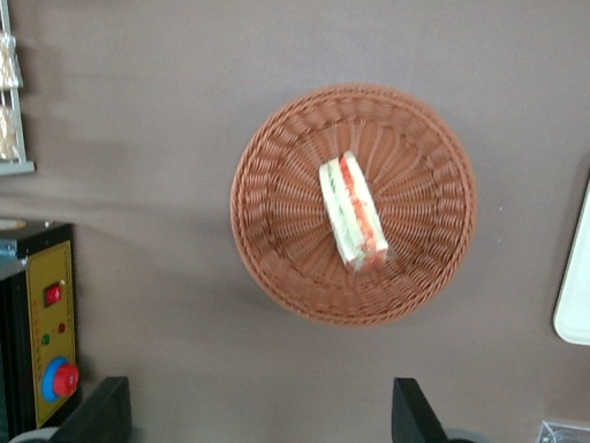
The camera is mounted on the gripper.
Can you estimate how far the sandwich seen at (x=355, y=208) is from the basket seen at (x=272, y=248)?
14.1 centimeters
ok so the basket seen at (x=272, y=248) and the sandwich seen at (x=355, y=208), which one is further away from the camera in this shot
the basket
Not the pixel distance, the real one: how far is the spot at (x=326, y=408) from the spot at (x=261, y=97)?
44.9 centimeters
